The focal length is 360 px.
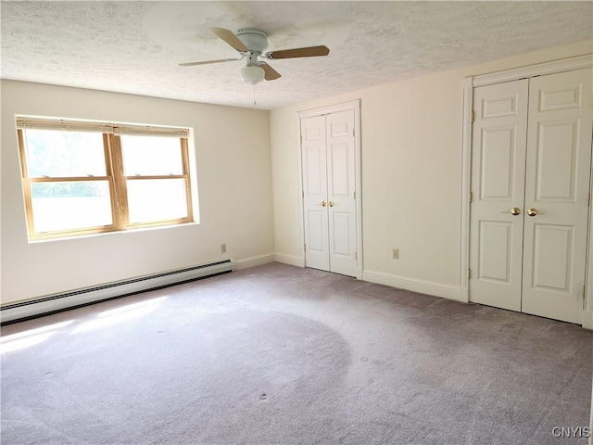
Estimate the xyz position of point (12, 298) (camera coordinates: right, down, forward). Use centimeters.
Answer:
(-287, 76, 360)

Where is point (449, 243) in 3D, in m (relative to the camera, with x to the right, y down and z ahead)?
(1.64, 0.22, 3.81)

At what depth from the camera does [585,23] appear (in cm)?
251

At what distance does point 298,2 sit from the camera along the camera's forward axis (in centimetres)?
206

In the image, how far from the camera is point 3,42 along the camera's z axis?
8.32 ft

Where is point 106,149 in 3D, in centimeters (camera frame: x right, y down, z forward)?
(-227, -87, 424)

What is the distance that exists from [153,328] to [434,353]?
247 centimetres

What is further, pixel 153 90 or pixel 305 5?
pixel 153 90

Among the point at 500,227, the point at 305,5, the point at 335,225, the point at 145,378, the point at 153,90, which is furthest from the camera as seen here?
the point at 335,225

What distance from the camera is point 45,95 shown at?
3.67 metres

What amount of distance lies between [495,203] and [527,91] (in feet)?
3.39

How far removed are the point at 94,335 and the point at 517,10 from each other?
4.12 m

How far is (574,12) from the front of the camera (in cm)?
231

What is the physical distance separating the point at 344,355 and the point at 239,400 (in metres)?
0.88

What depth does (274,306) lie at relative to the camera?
12.6ft

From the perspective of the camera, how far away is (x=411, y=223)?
13.5ft

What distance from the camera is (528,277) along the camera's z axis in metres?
3.31

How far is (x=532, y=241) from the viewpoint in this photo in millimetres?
3258

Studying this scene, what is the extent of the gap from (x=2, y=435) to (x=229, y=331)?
1.63 m

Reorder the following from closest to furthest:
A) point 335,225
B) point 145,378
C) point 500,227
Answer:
point 145,378
point 500,227
point 335,225

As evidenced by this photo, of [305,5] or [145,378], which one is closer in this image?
[305,5]

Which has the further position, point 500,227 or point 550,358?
point 500,227

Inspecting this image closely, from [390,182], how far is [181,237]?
2.84 meters
